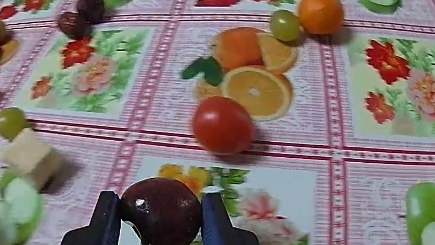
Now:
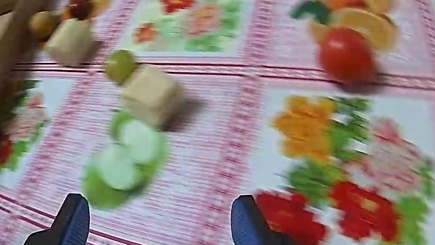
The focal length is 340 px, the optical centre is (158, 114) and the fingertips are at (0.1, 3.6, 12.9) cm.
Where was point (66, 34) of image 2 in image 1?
out of view
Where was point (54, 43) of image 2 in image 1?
out of view
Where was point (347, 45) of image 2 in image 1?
[220, 116]
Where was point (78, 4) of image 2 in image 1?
out of view
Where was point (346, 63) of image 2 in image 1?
[218, 135]
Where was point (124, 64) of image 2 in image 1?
[14, 122]
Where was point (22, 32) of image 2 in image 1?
out of view
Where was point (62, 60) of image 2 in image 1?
out of view
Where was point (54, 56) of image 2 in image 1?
out of view
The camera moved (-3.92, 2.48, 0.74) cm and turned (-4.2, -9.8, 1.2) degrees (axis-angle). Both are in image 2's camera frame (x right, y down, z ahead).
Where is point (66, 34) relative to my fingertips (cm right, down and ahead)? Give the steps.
In image 1: out of view, so can't triangulate
Depth by eye ~ 25.8 cm
Right of the camera ~ -7.2 cm
Down from the camera ~ -6.3 cm
From the fingertips = (right, down, depth) - fingertips = (-7.2, -6.3, 25.8) - (0.1, 3.6, 12.9) = (-7.3, -9.9, 12.9) cm
Would the fingertips close on that exact spot? no
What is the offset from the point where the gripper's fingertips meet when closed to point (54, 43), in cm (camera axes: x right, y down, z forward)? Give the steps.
In image 1: out of view, so can't triangulate
Depth by eye ~ 25.7 cm
Right of the camera ~ -8.2 cm
Down from the camera ~ -5.6 cm
From the fingertips = (right, down, depth) - fingertips = (-8.2, -5.6, 25.7) - (0.1, 3.6, 12.9) = (-8.3, -9.2, 12.8) cm
Would the fingertips close on that exact spot? no
